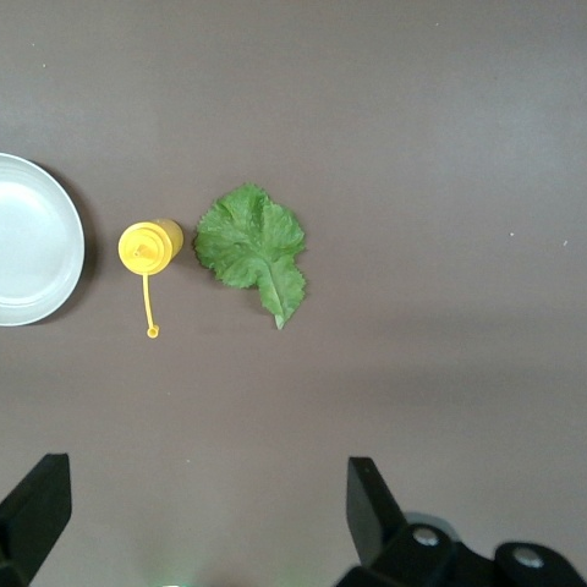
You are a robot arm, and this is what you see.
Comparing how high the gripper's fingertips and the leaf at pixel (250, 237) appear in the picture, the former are lower.
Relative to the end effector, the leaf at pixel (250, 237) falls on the right.
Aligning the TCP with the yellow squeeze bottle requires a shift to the left.
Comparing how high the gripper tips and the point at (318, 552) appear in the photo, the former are higher.
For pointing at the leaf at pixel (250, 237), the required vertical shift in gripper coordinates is up.
